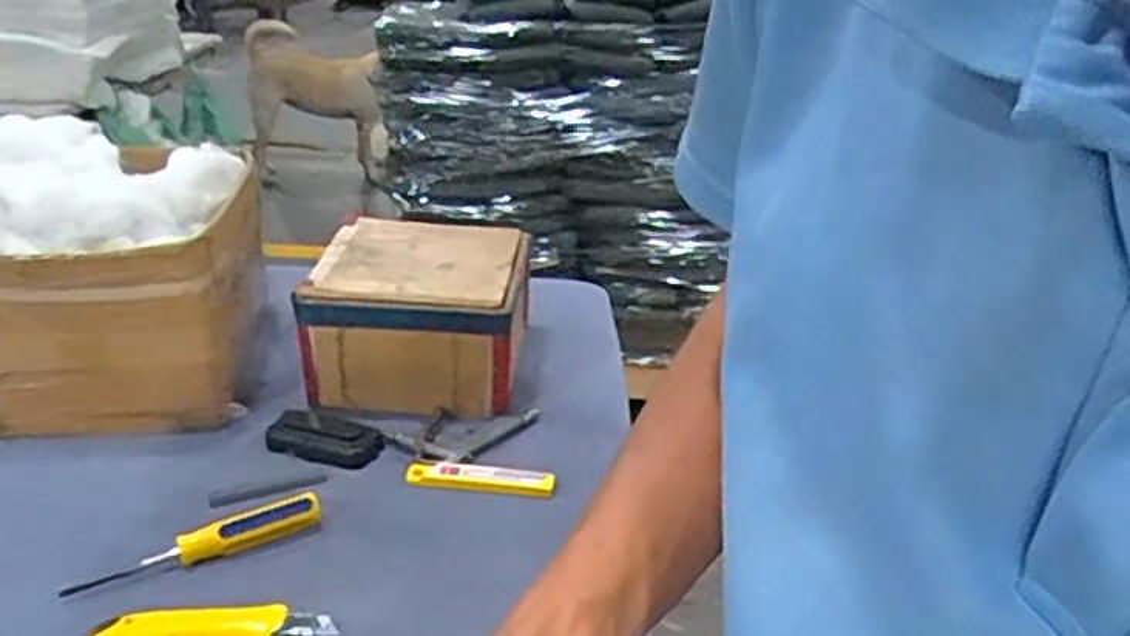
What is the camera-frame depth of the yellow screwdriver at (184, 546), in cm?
74.5
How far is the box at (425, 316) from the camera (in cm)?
101.1
